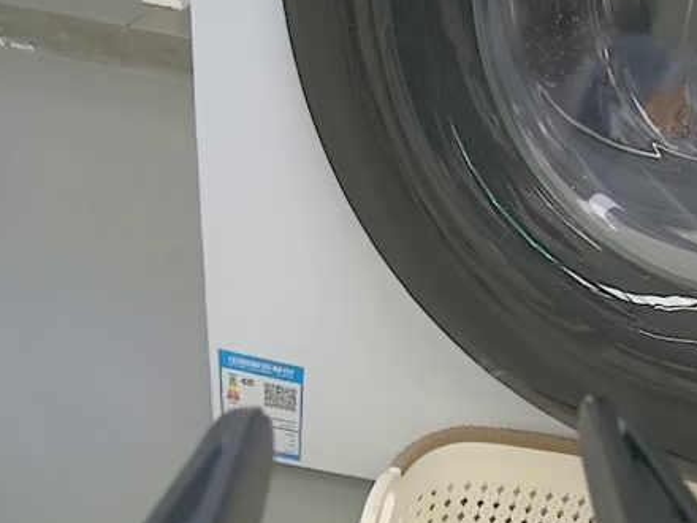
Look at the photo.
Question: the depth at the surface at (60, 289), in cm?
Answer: 80.2

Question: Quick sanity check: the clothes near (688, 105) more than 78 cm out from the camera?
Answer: Nope

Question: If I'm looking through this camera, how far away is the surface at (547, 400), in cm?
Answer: 42.5

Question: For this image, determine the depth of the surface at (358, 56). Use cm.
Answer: 40.1

